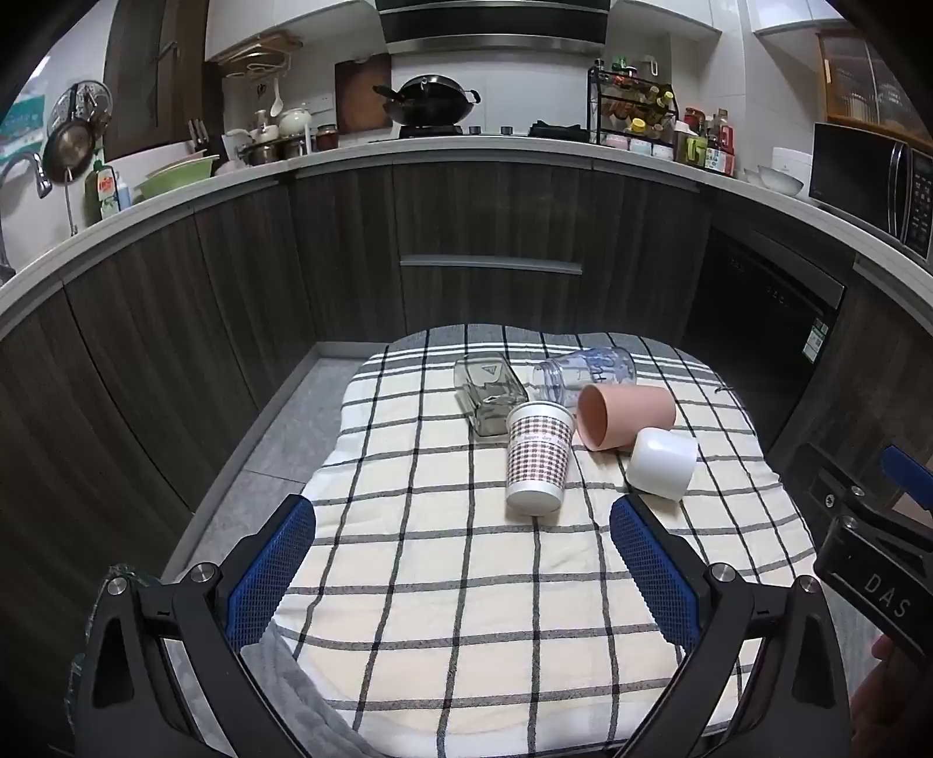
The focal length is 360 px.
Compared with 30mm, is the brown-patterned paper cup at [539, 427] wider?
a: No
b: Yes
b
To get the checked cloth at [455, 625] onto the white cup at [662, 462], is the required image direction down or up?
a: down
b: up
b
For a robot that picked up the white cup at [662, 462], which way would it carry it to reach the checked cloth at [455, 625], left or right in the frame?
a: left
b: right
a
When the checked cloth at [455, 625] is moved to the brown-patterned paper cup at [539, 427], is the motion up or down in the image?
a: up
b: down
a
